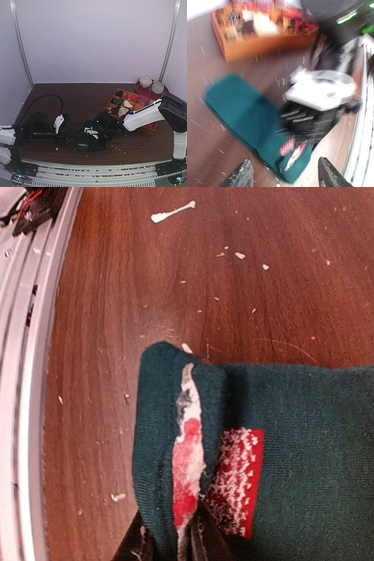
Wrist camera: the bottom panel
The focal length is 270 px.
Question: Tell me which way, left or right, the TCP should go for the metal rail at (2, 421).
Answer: Left for the metal rail at (2, 421).

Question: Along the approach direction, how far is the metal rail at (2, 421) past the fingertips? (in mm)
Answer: Something like 71mm.

